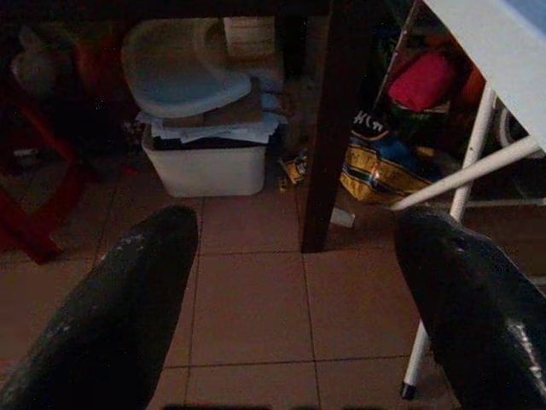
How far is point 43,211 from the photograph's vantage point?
818 millimetres

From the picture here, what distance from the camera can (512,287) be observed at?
6.2 cm

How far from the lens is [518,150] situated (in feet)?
1.43

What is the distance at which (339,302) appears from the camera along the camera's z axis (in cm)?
81.1

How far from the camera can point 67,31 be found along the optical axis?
2.831 ft

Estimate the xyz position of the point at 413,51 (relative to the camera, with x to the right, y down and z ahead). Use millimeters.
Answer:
(347, -385, 870)

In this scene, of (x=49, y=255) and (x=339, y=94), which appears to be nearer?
(x=339, y=94)

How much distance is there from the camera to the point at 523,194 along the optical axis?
3.096ft

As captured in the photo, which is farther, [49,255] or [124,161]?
[124,161]

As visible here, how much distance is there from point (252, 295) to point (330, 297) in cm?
18.5

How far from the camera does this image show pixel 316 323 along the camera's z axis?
0.79m

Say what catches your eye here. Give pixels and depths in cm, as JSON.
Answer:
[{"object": "pale lid", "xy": [183, 72], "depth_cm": 86.8}]

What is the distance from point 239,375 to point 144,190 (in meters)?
0.56

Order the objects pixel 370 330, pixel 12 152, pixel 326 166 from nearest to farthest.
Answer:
pixel 326 166, pixel 370 330, pixel 12 152

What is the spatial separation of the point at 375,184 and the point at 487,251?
2.658ft

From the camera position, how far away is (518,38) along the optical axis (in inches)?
8.43

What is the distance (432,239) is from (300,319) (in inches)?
29.67

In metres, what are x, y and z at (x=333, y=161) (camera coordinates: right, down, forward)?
(0.104, -0.079, 0.634)
